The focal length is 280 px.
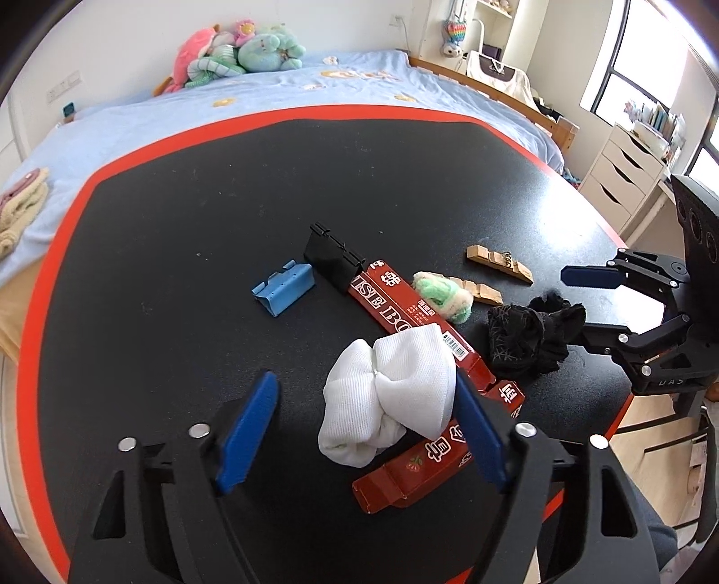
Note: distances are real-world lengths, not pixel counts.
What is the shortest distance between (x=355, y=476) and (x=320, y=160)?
0.851ft

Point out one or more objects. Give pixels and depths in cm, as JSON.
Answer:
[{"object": "rolled sock", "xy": [391, 395], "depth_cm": 9.4}]

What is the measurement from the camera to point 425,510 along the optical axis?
98 millimetres

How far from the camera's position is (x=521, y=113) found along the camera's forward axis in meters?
0.715

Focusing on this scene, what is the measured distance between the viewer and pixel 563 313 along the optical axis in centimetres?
12.7

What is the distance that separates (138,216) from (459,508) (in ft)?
1.022

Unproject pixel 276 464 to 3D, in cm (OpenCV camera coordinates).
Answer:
(-3.8, 7.1, 10.3)

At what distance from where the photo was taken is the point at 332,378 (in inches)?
4.22

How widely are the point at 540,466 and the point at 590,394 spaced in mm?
143

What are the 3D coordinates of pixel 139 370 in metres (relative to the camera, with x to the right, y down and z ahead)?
(-0.124, 0.037, 0.113)

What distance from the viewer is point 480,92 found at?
822 millimetres

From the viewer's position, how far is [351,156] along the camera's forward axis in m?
0.253

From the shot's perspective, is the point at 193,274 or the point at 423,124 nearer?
the point at 193,274

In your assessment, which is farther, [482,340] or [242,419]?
[482,340]

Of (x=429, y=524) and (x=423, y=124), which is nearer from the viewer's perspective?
(x=429, y=524)

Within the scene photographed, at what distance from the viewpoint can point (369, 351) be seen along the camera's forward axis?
0.114 metres

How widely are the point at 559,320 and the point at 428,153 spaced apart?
0.244 m

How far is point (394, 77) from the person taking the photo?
89.4 cm
